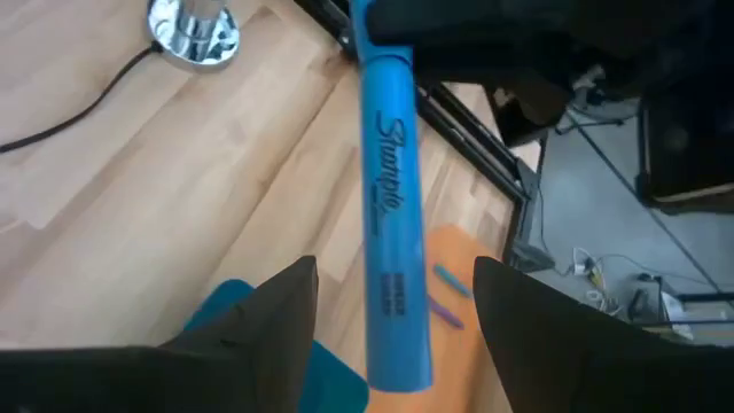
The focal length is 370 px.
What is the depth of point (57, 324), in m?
0.30
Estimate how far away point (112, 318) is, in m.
0.32
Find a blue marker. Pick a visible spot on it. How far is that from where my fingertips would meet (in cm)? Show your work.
Where the fingertips would meet: at (399, 272), depth: about 10.9 cm
Blue marker: at (398, 336), depth: about 9.6 cm
Ahead = object depth - fingertip depth = 9.6 - 10.9 = -1.3 cm
Right of the fingertips: about -0.1 cm
Down from the fingertips: about 1.5 cm
Straight-line distance = sqrt(ahead^2 + right^2 + down^2) = sqrt((-1.3)^2 + (-0.1)^2 + 1.5^2) = 2.0 cm
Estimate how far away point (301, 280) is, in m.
0.09
